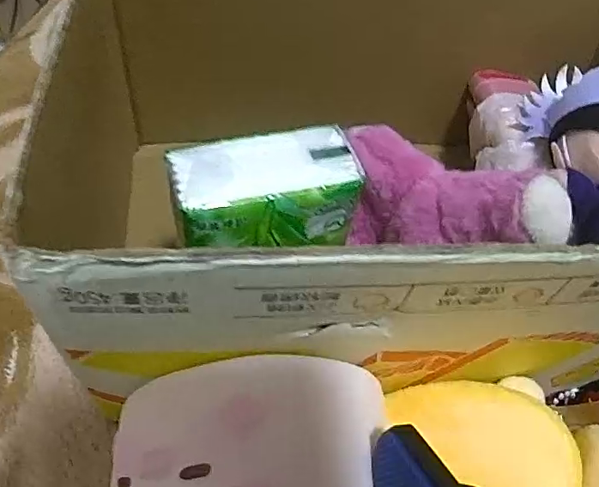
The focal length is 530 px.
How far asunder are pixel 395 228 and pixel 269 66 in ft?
0.330

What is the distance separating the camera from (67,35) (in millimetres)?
131

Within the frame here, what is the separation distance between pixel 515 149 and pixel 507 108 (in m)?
0.028

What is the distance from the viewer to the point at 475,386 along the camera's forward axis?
0.144 meters

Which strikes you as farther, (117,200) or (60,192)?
(117,200)

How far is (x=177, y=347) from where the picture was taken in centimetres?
12.0

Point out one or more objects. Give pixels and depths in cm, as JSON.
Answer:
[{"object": "pink plush", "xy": [437, 200], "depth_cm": 16.2}, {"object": "green tissue pack", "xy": [264, 184], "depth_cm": 14.3}, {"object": "pink squishy block", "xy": [238, 477], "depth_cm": 10.8}, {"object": "yellow plush", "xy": [506, 459], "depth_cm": 12.3}, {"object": "cardboard box", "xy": [384, 270], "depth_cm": 9.8}]

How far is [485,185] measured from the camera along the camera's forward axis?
14.9 centimetres

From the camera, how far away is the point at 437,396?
143mm

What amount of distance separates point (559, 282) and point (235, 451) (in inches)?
3.28

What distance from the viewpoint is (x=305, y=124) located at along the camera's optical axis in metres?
0.255

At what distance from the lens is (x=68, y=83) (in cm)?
13.2

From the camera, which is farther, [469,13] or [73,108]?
[469,13]

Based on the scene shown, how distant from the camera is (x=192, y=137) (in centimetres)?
25.3

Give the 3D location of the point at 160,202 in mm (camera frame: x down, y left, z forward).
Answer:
(-19, 62, 232)

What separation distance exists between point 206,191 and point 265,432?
0.211 ft

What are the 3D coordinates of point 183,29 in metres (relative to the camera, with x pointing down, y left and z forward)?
(-0.088, 0.043, 0.201)

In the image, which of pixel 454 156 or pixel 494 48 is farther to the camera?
pixel 454 156
